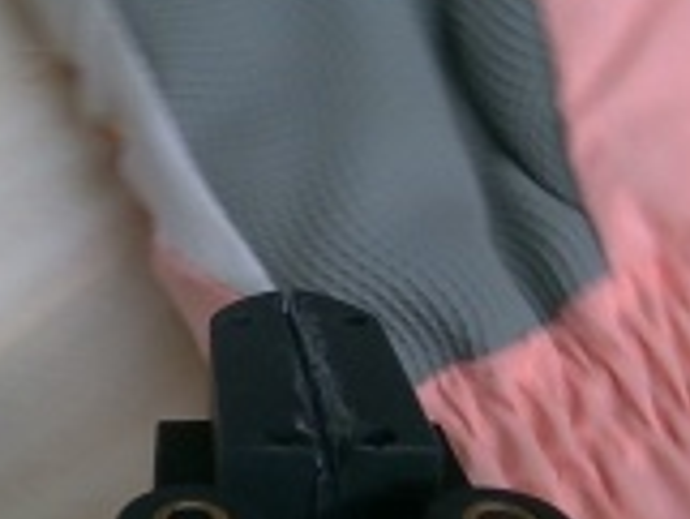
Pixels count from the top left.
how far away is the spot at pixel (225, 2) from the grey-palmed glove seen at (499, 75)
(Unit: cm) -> About 4.7 centimeters
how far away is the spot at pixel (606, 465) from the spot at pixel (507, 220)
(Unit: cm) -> About 4.1 centimeters
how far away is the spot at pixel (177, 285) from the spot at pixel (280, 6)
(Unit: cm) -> About 5.2 centimeters
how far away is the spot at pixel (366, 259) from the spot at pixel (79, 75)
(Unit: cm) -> About 5.3 centimeters
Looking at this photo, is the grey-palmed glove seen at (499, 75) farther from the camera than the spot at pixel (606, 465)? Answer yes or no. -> Yes
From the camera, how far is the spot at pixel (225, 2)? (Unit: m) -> About 0.150 meters
